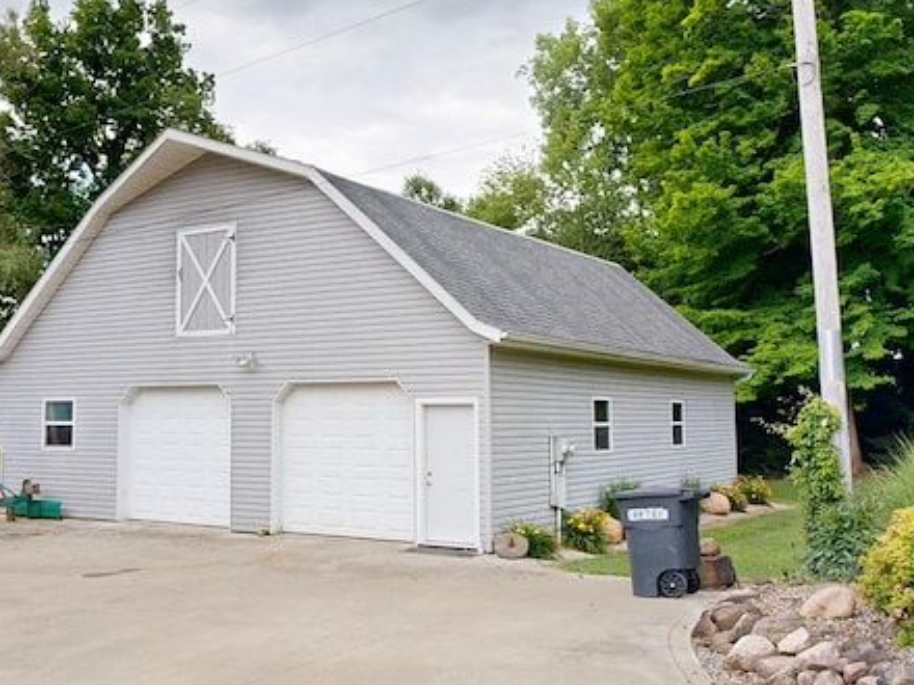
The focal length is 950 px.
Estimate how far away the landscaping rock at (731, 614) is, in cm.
684.4
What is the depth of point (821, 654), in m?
5.441
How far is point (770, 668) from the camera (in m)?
5.664
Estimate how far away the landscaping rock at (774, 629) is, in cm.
636.7
